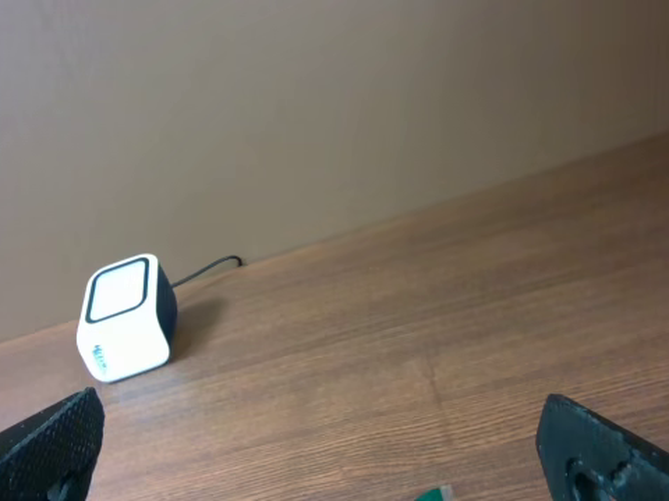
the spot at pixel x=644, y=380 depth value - 29.3 cm
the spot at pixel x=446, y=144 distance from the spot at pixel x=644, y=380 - 37.5 cm
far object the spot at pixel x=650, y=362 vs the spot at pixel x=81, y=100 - the spot at pixel x=81, y=100
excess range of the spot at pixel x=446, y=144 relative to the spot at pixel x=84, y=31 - 9.6 cm
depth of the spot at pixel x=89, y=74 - 51.6 cm
